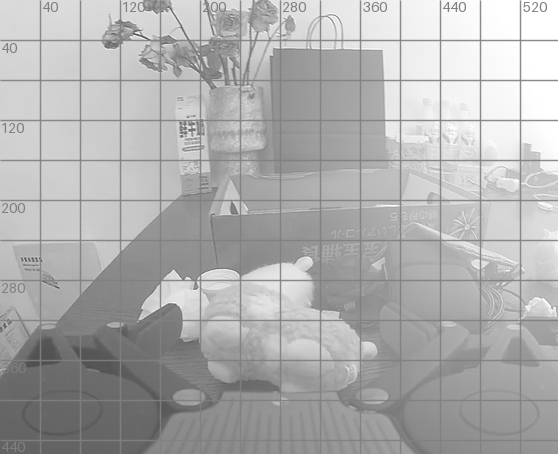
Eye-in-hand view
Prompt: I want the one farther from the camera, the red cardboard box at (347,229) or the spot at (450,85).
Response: The spot at (450,85).

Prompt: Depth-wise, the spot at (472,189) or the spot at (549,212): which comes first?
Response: The spot at (549,212).

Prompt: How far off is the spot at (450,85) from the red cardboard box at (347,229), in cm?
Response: 71.9 centimetres.

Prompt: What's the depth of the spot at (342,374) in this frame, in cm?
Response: 15.0 centimetres.

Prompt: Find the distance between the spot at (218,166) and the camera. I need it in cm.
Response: 72.0 centimetres.

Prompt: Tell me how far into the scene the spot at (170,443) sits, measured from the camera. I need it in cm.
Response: 4.3 centimetres.

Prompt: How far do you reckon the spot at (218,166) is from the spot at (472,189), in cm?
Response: 63.8 centimetres.

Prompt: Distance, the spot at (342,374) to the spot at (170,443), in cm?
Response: 12.5 centimetres.

